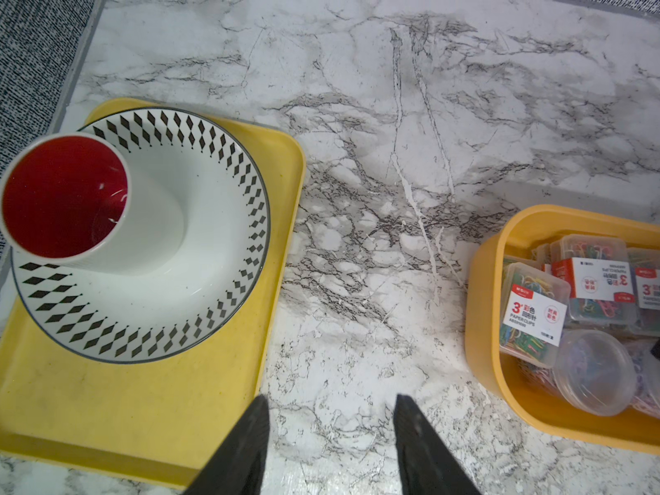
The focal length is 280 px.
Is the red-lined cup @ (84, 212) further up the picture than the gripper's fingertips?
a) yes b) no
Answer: a) yes
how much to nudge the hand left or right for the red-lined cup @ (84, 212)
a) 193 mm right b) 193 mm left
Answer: b) 193 mm left
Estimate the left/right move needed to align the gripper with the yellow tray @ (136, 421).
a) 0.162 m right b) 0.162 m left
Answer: b) 0.162 m left
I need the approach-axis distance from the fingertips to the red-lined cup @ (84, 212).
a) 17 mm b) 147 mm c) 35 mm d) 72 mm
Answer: b) 147 mm
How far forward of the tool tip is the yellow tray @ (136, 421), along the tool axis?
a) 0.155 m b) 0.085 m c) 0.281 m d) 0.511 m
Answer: b) 0.085 m
